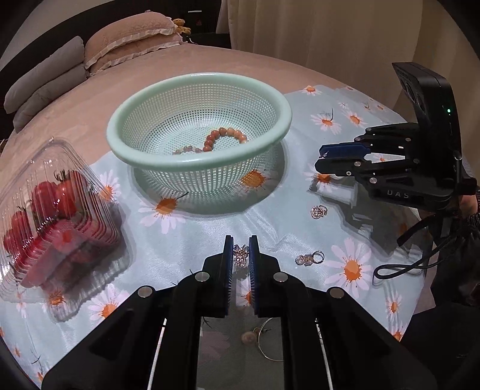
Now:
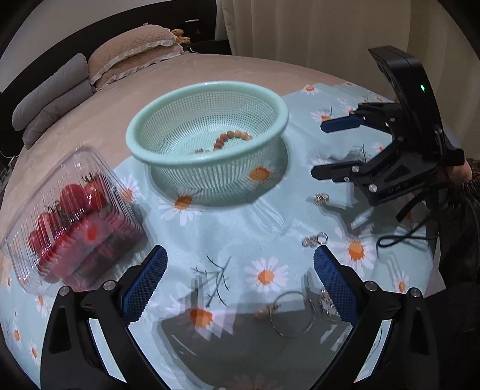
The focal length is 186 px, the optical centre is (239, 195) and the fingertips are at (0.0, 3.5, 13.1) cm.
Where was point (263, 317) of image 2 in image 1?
[250, 340]
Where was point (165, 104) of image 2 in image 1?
[154, 94]
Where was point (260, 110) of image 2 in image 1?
[258, 108]
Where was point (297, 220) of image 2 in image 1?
[291, 234]
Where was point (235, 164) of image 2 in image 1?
[226, 168]
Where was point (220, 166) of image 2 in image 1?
[210, 170]
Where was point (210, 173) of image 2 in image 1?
[198, 177]
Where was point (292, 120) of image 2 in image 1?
[293, 123]
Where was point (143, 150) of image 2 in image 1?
[124, 146]
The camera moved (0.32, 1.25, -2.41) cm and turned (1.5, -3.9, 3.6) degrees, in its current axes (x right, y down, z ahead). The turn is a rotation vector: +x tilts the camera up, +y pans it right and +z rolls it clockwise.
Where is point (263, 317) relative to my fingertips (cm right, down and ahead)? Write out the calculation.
In image 1: (250, 340)
Lens distortion: too large to triangulate
Estimated depth ≈ 13.6 cm
Right of the camera ≈ 2.1 cm
Down from the camera ≈ 10.7 cm
Offset = (right, down, depth) − fingertips = (2.1, 10.7, 13.6) − (0.0, 3.5, 13.1) = (2.1, 7.2, 0.5) cm
Between the fingers? no
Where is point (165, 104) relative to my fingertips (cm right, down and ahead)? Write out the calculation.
In image 1: (154, 94)
Lens distortion: too large to triangulate
Estimated depth ≈ 25.4 cm
Right of the camera ≈ -11.8 cm
Down from the camera ≈ -14.5 cm
Offset = (right, down, depth) − fingertips = (-11.8, -14.5, 25.4) − (0.0, 3.5, 13.1) = (-11.8, -18.0, 12.3) cm
Between the fingers? no
